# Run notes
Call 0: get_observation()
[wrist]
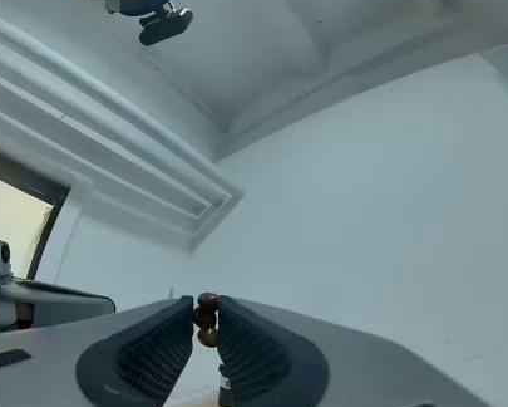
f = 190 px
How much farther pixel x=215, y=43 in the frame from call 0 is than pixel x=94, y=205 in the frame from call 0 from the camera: 577 millimeters.
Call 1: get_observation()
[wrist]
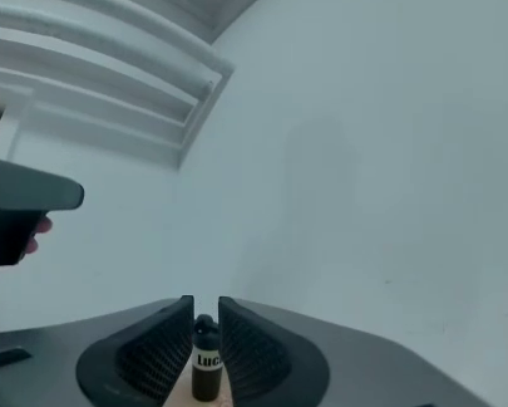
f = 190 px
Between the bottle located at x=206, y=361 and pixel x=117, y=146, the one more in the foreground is the bottle located at x=206, y=361.
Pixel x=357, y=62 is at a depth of 469 millimeters.
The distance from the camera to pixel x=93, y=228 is 703 millimeters.
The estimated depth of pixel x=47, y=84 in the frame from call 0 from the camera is 494 millimeters.
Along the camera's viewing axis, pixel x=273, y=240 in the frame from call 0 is 1145 millimeters out.
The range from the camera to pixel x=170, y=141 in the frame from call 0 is 971 millimeters.
